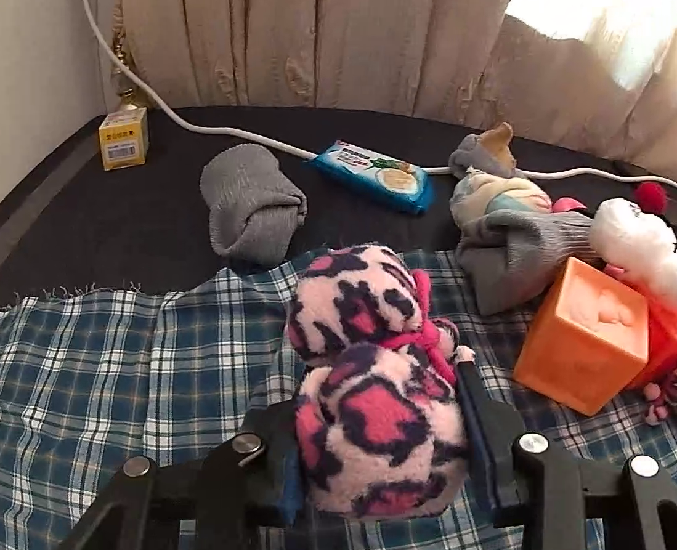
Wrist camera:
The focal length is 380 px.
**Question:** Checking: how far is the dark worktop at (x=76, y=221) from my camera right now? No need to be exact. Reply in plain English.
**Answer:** The camera sees the dark worktop at (x=76, y=221) at a depth of 26 cm.

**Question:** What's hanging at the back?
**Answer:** Pale beige curtains hang along the back.

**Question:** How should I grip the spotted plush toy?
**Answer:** Close the jaws gently around its soft body, using just enough force to stop it slipping.

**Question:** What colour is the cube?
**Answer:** The cube is orange.

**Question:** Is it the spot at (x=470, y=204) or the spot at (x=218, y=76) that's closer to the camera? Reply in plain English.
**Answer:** When the spot at (x=470, y=204) and the spot at (x=218, y=76) are compared by distance to the camera, the closer is the spot at (x=470, y=204).

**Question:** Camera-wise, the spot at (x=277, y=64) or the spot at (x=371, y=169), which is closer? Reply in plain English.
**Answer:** Of the spot at (x=277, y=64) and the spot at (x=371, y=169), the shallower in depth is the spot at (x=371, y=169).

